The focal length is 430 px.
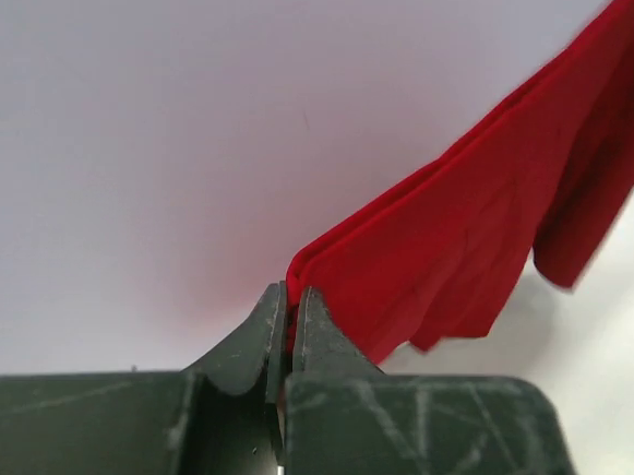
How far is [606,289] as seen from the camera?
55.9 centimetres

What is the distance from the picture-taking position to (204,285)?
1.397 ft

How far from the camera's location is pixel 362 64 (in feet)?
1.29

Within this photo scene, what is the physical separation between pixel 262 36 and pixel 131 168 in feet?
0.48

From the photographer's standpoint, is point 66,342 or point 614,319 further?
point 614,319

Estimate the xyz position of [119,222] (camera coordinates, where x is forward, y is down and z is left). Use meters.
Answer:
(0.347, -0.013, 0.162)

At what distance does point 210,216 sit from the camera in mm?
391

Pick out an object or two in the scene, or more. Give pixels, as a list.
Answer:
- red cloth (474, 230)

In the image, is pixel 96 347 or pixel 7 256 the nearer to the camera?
pixel 7 256

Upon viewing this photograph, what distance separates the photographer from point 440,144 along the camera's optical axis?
49.4cm

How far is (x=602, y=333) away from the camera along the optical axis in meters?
0.52

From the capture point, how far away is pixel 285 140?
0.39 metres

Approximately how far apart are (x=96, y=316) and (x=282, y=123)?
23.9 centimetres

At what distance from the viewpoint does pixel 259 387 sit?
67 millimetres

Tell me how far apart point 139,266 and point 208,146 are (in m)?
0.12

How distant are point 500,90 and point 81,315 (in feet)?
1.63

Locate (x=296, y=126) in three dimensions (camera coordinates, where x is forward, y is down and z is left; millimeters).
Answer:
(390, -101, 19)
